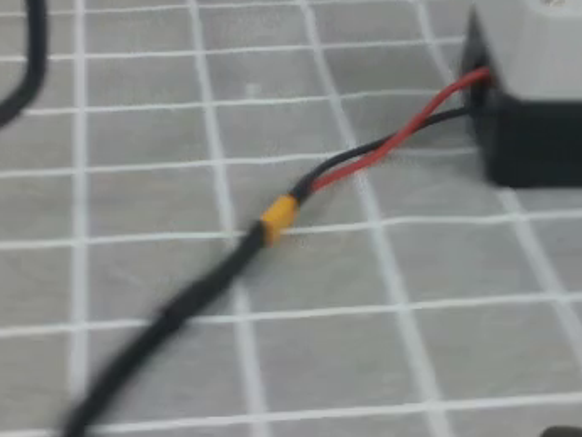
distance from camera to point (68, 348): 28.9 cm
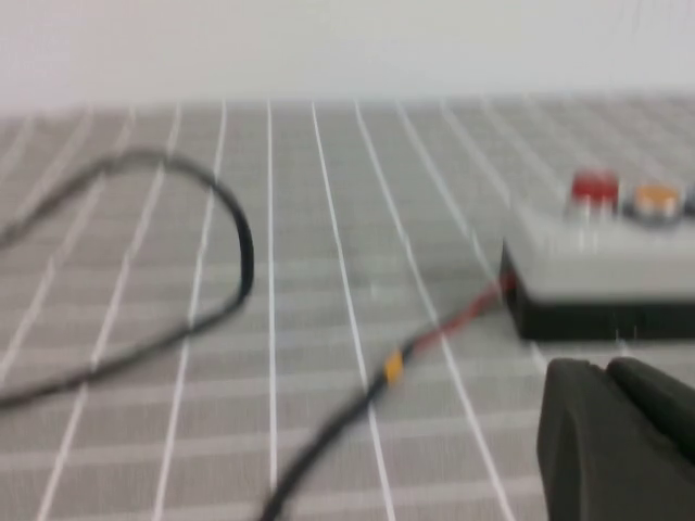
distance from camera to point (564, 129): 63.6 cm
